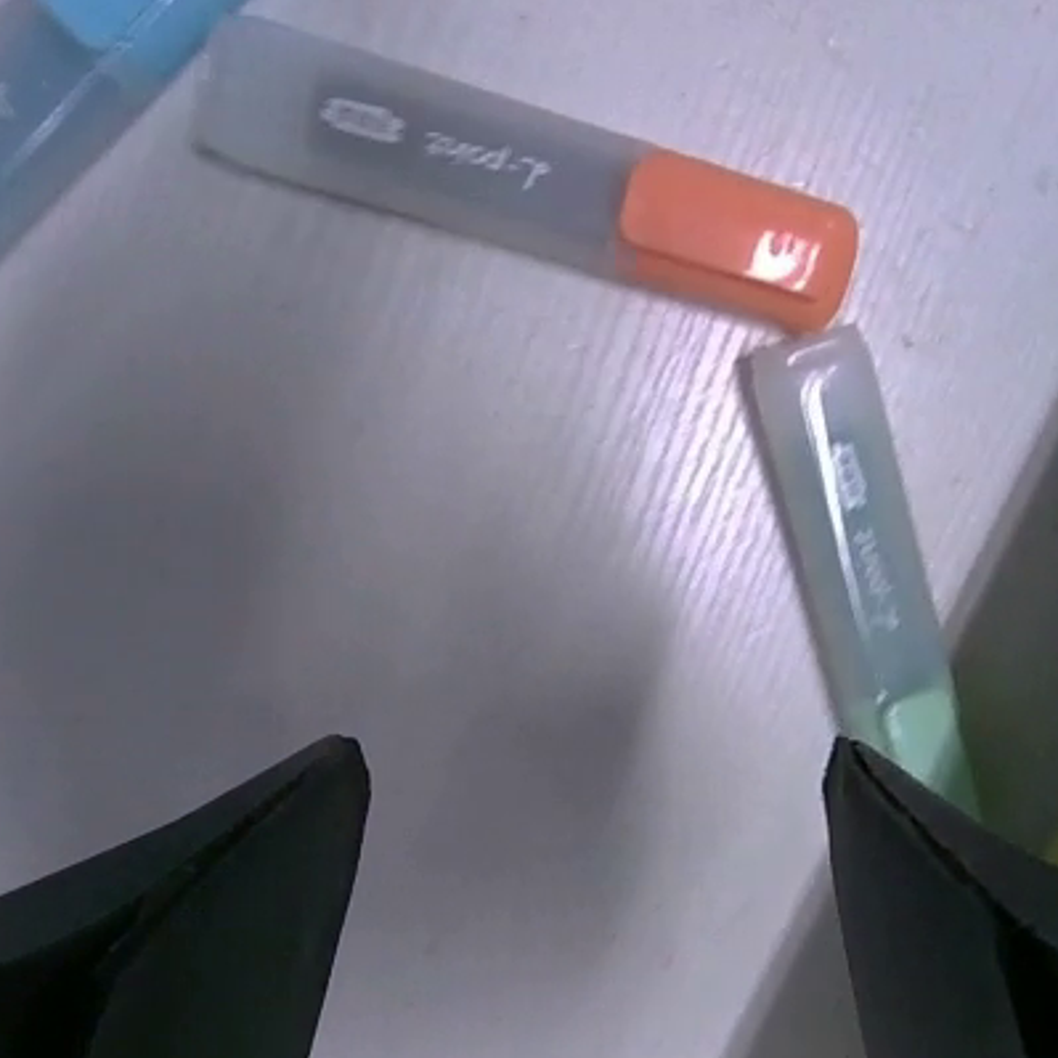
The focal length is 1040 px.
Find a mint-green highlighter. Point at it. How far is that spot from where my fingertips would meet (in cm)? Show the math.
Where the fingertips would meet: pixel (593, 762), depth: about 14.9 cm
Mint-green highlighter: pixel (815, 399), depth: about 19.9 cm
Ahead = object depth - fingertip depth = 19.9 - 14.9 = 5.0 cm
Right of the fingertips: about 4.0 cm
Down from the fingertips: about -6.4 cm
Total distance = sqrt(ahead^2 + right^2 + down^2) = sqrt(5.0^2 + 4.0^2 + (-6.4)^2) = 9.1 cm
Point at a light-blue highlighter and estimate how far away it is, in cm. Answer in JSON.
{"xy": [57, 72], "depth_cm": 16.6}
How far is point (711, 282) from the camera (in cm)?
18.7
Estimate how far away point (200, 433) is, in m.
0.194
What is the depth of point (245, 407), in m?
0.194
